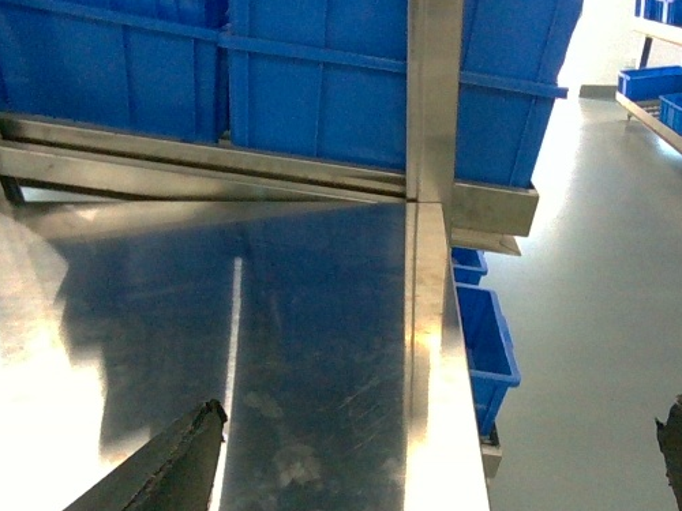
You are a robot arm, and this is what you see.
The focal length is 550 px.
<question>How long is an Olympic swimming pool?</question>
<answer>50 metres</answer>
<question>How far does the camera sit from the surface at (12, 493), in centimeters? Leave out the unit.</question>
<answer>35.0</answer>
<question>For the steel table located at (310, 364) and the surface at (448, 215), which is farther from the camera?</question>
<answer>surface at (448, 215)</answer>
<question>From this vantage point, how far off is the surface at (233, 417), in centimeters? Leave out the unit.</question>
<answer>40.2</answer>
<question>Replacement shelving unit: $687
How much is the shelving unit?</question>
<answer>The replacement shelving unit costs $687.</answer>
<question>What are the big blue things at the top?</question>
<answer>Plastic bins</answer>
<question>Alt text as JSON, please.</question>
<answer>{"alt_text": "A shiny, empty metal work surface with blue plastic bins on a metal shelf behind it"}</answer>
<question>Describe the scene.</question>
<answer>A shiny metal work surface fills much of the view, with nothing resting on it. Large blue plastic bins stand on a metal shelf behind it, and more blue bins are seen lower down and at the upper right. The floor is pale grey, and dark ribbed gripper fingers show at the bottom and right edges.</answer>
